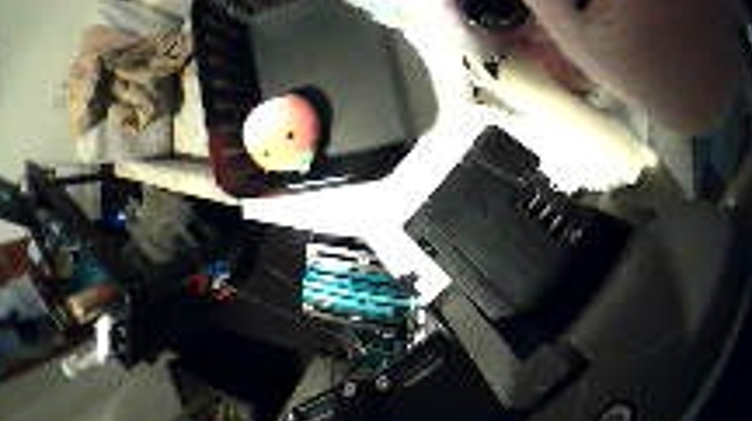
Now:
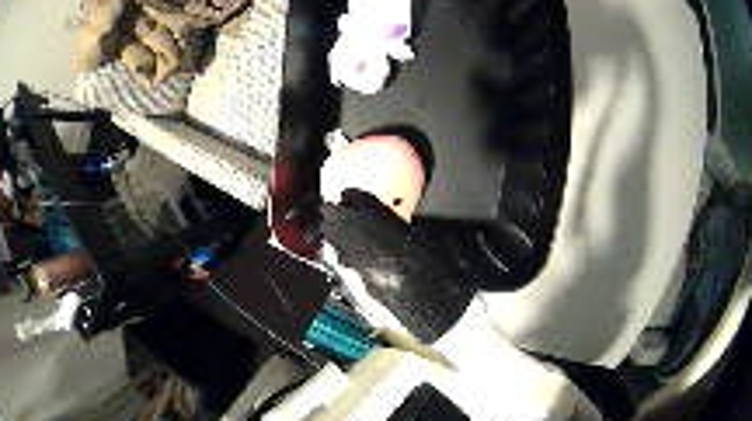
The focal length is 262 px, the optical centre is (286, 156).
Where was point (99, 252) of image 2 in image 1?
[123, 275]
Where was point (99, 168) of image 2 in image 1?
[114, 221]
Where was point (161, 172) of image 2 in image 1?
[167, 206]
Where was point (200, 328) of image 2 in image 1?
[240, 349]
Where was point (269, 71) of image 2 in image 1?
hidden
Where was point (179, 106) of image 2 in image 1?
[166, 145]
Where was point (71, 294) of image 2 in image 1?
[104, 316]
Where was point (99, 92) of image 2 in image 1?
[97, 150]
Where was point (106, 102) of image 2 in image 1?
[105, 157]
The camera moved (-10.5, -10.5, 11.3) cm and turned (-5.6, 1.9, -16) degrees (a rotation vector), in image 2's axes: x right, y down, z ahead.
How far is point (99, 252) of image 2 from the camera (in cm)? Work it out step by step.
Same point in image 1: (123, 275)
Lens distortion: too large to triangulate
Depth ≈ 56.6 cm
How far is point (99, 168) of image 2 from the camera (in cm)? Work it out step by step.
Same point in image 1: (114, 221)
Lens distortion: too large to triangulate
Depth ≈ 129.4 cm
